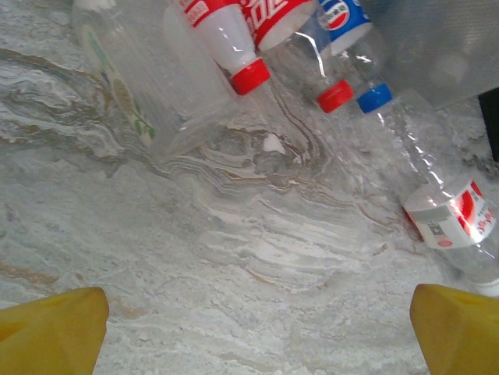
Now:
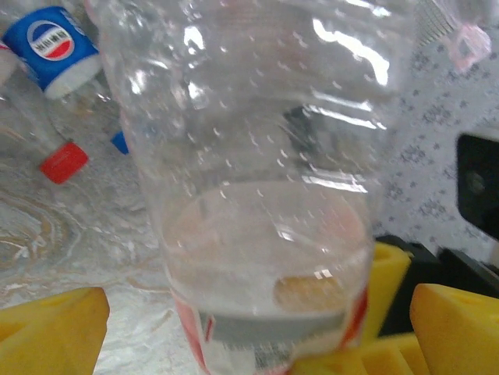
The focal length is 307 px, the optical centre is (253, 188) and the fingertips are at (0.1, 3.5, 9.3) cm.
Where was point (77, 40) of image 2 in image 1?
[352, 11]
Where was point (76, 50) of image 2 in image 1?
[349, 20]
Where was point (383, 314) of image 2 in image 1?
out of view
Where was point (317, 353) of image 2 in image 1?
out of view
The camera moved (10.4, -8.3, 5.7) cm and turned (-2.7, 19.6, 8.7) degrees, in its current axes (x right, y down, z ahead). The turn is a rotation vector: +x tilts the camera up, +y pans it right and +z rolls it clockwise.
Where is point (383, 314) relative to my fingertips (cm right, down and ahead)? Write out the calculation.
In image 1: out of view, so can't triangulate
Estimated depth ≈ 14.5 cm
Right of the camera = (x - centre x) · depth / focal length = (383 - 253) · 14.5 / 307 = 6.1 cm
Down from the camera = (y - centre y) · depth / focal length = (314 - 188) · 14.5 / 307 = 6.0 cm
Offset = (right, down, depth) - fingertips = (6.1, 6.0, 14.5) - (0.1, 3.5, 9.3) = (6.0, 2.5, 5.2) cm
Would closing now pinch that exact spot? no
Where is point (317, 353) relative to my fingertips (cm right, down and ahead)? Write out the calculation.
In image 1: out of view, so can't triangulate
Estimated depth ≈ 10.3 cm
Right of the camera = (x - centre x) · depth / focal length = (317 - 253) · 10.3 / 307 = 2.1 cm
Down from the camera = (y - centre y) · depth / focal length = (353 - 188) · 10.3 / 307 = 5.5 cm
Offset = (right, down, depth) - fingertips = (2.1, 5.5, 10.3) - (0.1, 3.5, 9.3) = (2.0, 2.0, 1.0) cm
Would closing now pinch that exact spot? no
